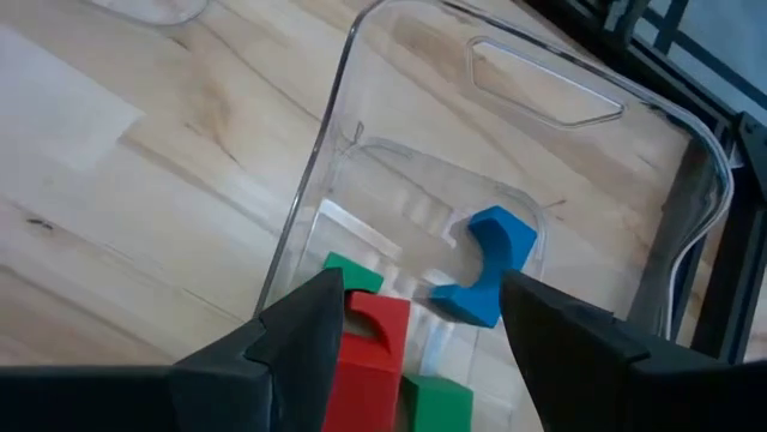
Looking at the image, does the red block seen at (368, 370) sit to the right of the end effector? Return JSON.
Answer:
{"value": false}
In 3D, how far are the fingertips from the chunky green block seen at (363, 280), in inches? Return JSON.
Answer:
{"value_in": 3.3}
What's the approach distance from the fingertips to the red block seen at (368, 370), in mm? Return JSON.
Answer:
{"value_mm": 37}
